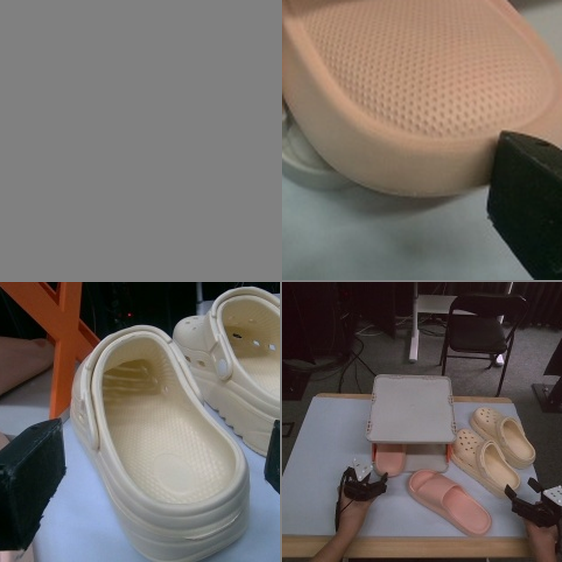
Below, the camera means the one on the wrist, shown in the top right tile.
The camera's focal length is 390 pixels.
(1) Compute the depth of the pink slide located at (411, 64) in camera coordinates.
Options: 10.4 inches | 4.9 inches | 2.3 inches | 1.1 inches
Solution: 4.9 inches
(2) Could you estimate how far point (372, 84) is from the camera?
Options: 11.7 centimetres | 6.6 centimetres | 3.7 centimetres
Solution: 11.7 centimetres
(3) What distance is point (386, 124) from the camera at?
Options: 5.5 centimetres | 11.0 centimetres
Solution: 11.0 centimetres
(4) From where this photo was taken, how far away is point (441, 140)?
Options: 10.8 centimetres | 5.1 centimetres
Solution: 10.8 centimetres
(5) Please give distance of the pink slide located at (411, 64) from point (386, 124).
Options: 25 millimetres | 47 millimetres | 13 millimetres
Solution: 25 millimetres
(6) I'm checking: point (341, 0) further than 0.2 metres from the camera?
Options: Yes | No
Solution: No
